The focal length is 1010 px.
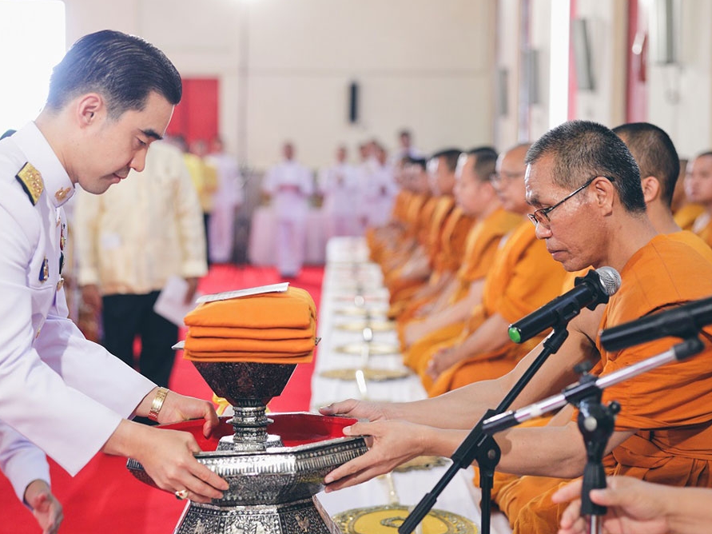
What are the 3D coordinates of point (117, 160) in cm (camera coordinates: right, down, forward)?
(-44, -20, 185)

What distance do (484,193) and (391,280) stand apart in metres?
2.35

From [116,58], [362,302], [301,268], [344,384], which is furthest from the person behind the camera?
[301,268]

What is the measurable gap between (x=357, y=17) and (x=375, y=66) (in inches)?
32.3

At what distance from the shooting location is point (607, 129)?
2.27m

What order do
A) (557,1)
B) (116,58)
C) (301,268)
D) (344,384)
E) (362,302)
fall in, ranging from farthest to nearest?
(301,268) > (557,1) > (362,302) > (344,384) > (116,58)

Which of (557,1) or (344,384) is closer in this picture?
(344,384)

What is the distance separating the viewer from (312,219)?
15.3 meters

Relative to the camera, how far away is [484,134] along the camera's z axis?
16.2 m

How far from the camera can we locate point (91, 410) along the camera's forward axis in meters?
1.69

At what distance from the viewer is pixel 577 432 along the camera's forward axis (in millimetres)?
2000

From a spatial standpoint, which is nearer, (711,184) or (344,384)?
(344,384)

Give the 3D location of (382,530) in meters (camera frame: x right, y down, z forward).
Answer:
(0.07, 0.67, 2.56)

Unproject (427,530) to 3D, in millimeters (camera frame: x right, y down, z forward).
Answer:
(183, 670, 2579)

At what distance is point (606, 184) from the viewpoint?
84.5 inches

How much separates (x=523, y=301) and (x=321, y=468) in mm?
2210

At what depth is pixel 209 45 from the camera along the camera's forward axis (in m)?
15.9

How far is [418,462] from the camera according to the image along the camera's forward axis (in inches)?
125

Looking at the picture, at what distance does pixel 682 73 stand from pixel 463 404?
18.3 feet

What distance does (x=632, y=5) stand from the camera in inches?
345

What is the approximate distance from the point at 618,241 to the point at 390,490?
1.07 meters

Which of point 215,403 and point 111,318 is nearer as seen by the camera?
point 215,403

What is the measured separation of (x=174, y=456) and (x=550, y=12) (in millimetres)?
10672
